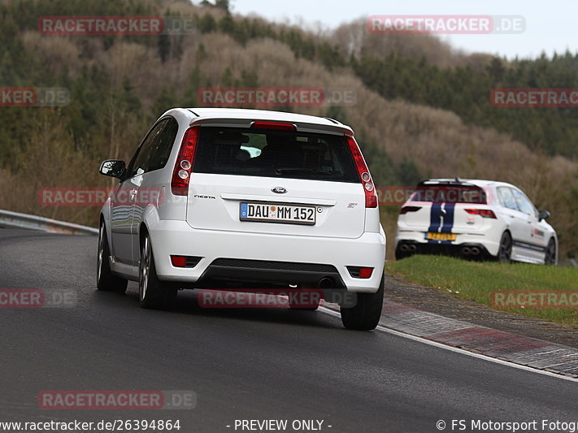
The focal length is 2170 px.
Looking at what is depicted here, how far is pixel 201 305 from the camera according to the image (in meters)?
21.0

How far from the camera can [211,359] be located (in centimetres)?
1441

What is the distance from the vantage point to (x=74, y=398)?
37.5 ft

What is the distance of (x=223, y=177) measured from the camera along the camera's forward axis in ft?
59.6

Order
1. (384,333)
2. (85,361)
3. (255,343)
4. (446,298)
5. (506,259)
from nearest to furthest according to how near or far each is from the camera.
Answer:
1. (85,361)
2. (255,343)
3. (384,333)
4. (446,298)
5. (506,259)

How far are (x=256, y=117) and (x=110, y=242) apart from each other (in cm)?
370

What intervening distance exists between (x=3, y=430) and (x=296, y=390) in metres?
3.04

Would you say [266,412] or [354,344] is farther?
[354,344]

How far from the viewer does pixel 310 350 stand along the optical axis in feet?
52.9

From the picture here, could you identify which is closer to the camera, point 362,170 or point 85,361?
point 85,361

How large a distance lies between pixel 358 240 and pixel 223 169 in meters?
1.31

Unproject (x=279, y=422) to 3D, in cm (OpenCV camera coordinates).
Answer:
(-5, 104, 1097)

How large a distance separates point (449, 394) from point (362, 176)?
5459mm

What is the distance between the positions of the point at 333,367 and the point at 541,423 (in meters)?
2.86

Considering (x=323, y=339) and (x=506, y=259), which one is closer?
(x=323, y=339)

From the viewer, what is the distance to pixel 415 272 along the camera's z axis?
31368mm

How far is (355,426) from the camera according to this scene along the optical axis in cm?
1101

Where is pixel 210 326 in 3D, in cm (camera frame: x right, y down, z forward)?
(-65, 90, 1775)

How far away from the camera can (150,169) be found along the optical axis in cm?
2012

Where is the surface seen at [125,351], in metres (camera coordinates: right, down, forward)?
(-1.09, 0.90, 14.47)

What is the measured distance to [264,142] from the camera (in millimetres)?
18702

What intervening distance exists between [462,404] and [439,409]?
55 centimetres

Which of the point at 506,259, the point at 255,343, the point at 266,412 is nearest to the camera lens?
the point at 266,412
